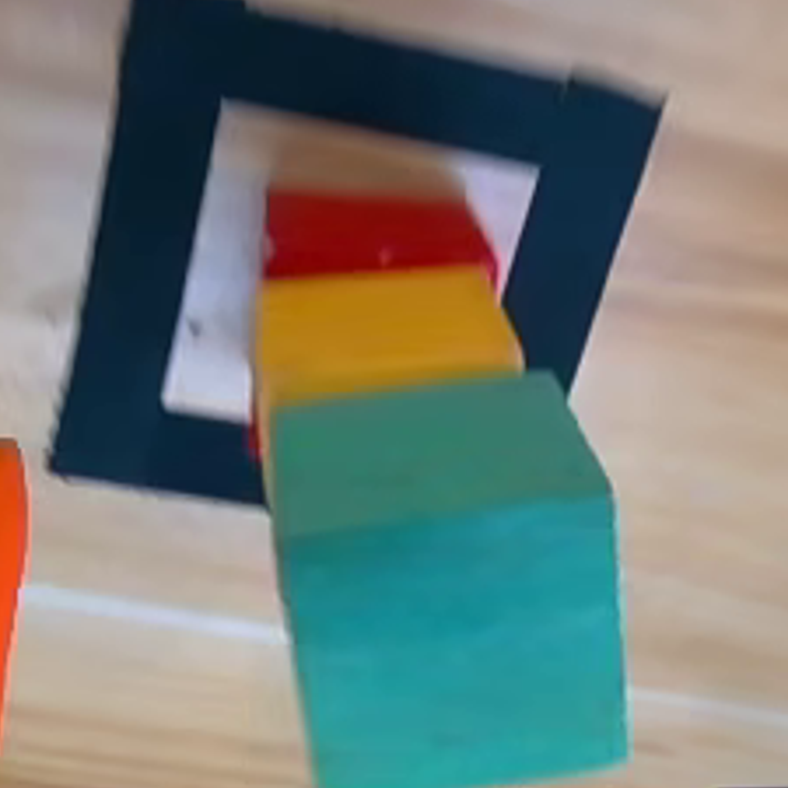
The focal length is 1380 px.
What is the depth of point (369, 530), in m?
0.161
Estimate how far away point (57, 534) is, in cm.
29.3
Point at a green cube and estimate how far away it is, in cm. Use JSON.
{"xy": [443, 513], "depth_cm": 16.2}
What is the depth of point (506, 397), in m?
0.188
